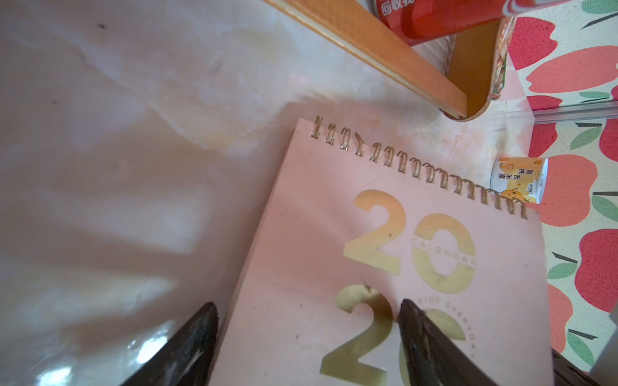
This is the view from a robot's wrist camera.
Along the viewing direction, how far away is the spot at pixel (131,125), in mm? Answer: 81 mm.
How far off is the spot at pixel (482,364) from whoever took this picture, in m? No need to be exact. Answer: 0.10 m.
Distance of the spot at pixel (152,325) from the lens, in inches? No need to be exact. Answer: 4 in.
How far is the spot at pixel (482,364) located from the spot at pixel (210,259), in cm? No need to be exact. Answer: 14 cm.
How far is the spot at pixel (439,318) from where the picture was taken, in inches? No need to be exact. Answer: 4 in.
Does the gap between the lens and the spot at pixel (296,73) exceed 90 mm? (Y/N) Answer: Y.
